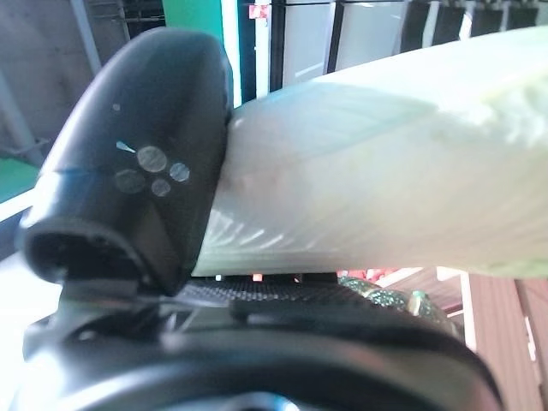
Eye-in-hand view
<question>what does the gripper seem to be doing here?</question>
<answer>it looks like it's picking up or handling a pale, vegetable-like item.</answer>
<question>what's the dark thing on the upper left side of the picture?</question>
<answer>a black gripper finger</answer>
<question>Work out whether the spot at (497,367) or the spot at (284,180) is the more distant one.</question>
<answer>the spot at (497,367)</answer>
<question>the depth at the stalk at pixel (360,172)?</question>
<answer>0.076 m</answer>
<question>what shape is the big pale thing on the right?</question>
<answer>long and rounded</answer>
